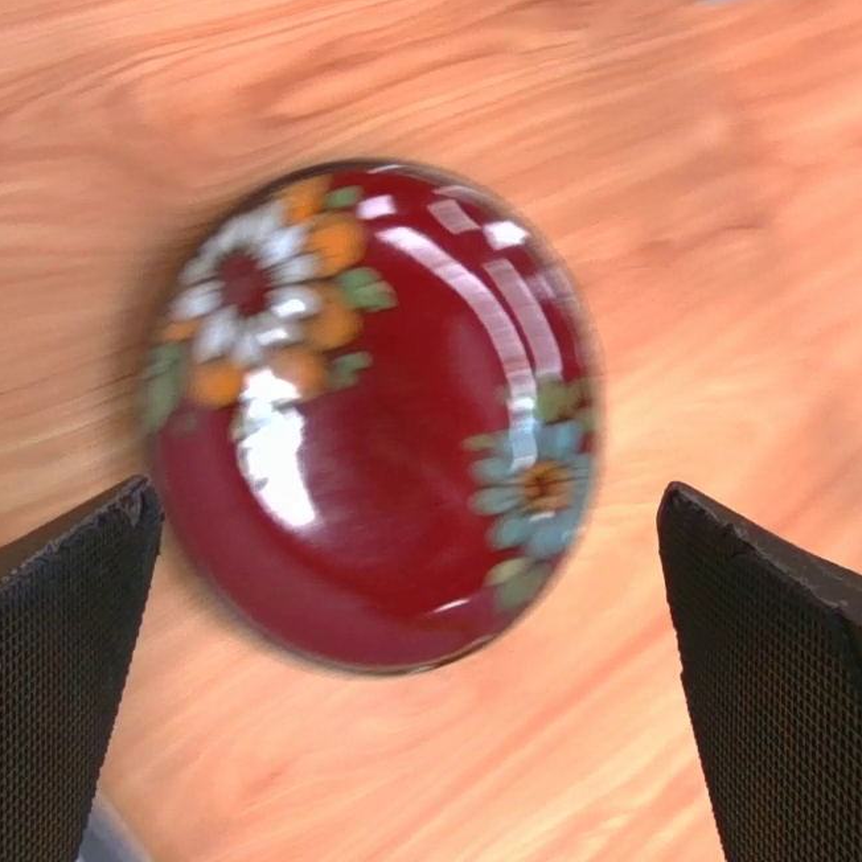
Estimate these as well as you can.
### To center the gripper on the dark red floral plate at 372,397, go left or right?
left

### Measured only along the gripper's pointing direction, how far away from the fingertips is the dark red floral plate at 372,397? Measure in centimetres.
9.2cm

